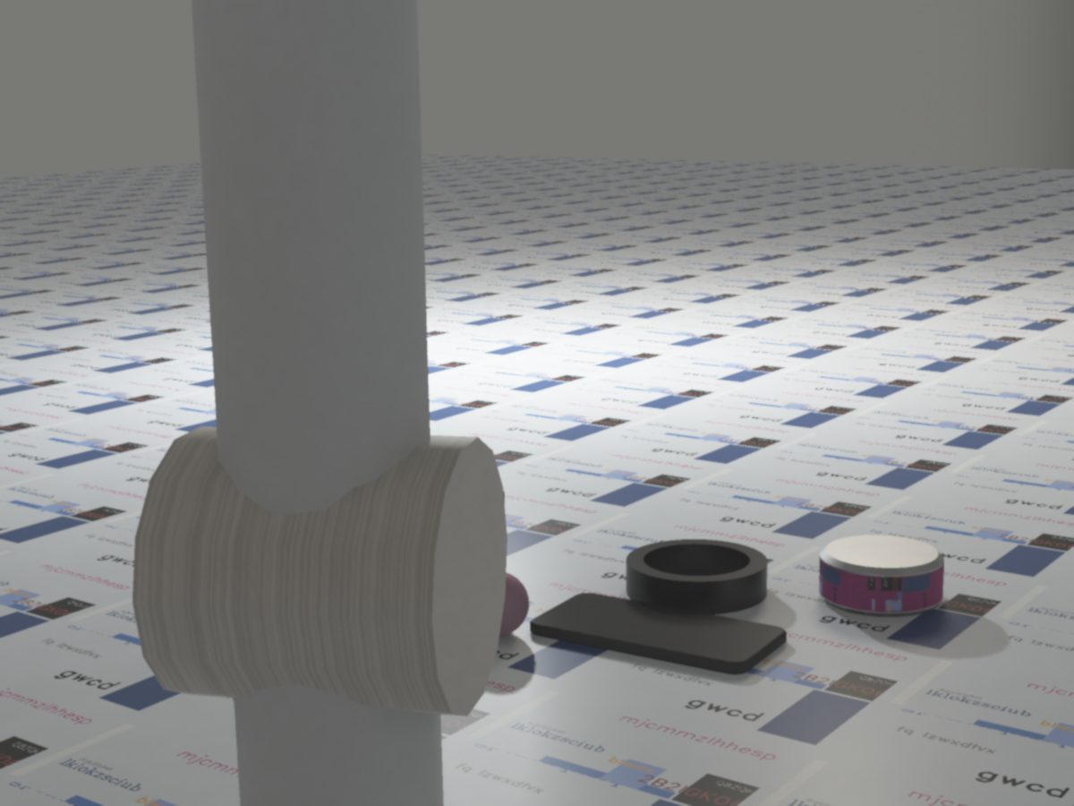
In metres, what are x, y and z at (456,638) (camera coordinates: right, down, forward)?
(-0.031, 0.090, 0.614)

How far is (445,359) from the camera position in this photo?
2.07 metres

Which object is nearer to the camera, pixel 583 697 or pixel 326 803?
pixel 326 803

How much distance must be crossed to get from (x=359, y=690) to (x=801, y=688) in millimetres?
429

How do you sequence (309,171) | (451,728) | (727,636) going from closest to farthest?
(309,171), (451,728), (727,636)

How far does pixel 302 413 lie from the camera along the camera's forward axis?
59.2 centimetres

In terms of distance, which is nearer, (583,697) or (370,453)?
(370,453)

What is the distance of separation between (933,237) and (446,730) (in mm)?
2675

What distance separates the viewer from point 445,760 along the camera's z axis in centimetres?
87.4

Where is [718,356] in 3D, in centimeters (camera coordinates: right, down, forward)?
(23.3, -5.9, 205.8)

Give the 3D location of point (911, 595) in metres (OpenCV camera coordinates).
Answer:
(0.253, 0.129, 1.081)

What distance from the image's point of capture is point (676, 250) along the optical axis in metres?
3.24

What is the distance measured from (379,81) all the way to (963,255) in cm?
264.0

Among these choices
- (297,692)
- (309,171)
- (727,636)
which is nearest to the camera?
(309,171)

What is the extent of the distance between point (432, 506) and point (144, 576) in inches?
4.52

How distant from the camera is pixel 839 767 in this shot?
858 mm

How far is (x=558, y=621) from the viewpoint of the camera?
41.99 inches

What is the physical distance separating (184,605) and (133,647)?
0.48 meters

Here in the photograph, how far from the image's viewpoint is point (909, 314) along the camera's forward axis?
2.37m

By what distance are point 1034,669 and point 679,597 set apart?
23.8 centimetres

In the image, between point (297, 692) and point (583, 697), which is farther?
point (583, 697)

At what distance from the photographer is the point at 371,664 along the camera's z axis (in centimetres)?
59.5

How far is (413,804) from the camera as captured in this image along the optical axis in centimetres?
64.0
